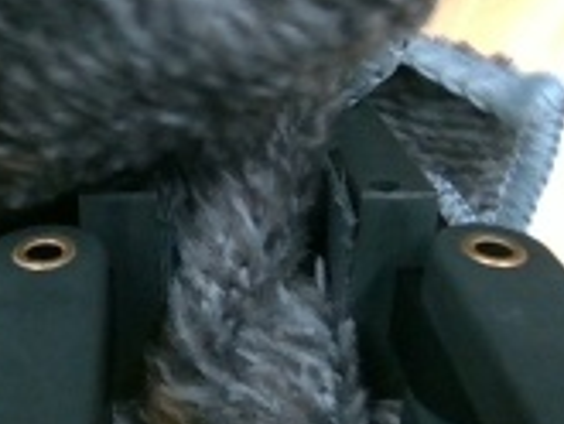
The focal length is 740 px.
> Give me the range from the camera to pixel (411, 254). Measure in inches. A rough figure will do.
3in
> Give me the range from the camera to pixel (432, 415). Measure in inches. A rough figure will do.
3in
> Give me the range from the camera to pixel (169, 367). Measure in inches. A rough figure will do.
3in
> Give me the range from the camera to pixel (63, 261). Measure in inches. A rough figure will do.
3in
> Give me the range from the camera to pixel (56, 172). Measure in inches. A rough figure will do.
3in
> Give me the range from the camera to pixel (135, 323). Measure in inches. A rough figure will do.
3in
